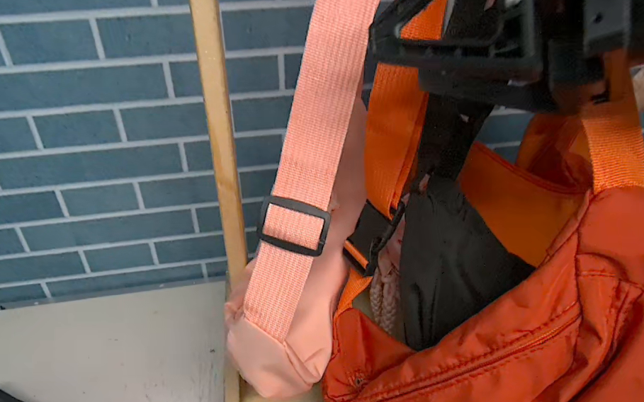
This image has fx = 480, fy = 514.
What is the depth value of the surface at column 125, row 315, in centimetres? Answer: 57.2
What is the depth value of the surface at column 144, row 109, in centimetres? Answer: 56.8
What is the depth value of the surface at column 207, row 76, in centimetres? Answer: 36.2
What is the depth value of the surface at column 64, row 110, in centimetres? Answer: 55.2
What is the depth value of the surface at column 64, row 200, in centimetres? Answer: 59.7
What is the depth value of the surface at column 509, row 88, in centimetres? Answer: 23.0
